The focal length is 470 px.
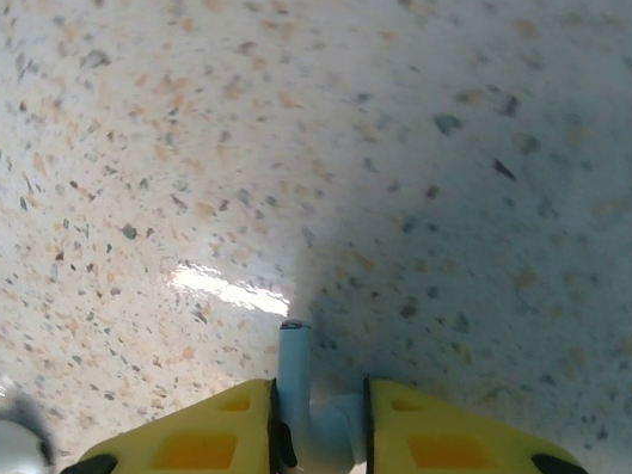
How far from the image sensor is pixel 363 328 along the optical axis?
9.2 centimetres

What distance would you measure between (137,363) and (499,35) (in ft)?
0.340

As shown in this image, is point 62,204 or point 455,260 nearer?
point 455,260

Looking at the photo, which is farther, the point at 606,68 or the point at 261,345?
the point at 261,345

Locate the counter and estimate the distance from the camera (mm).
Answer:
(409, 119), 79 mm

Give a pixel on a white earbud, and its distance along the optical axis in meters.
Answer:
(295, 376), 0.084 meters

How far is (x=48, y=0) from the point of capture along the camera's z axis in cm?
9.4

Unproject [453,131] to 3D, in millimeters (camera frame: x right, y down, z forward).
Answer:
(23, -17, 77)

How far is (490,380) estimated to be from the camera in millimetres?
87

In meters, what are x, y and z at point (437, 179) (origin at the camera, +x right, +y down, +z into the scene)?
(0.021, -0.010, 0.080)

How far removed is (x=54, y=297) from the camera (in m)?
0.117

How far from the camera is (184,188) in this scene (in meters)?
0.096

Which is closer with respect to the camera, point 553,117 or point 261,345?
point 553,117

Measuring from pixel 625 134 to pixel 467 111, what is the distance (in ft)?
0.076

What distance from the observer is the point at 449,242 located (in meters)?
0.082

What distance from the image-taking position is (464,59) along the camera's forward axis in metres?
0.074

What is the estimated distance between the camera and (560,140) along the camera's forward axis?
0.073 m

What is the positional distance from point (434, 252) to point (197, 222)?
0.048 meters

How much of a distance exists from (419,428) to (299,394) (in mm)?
23
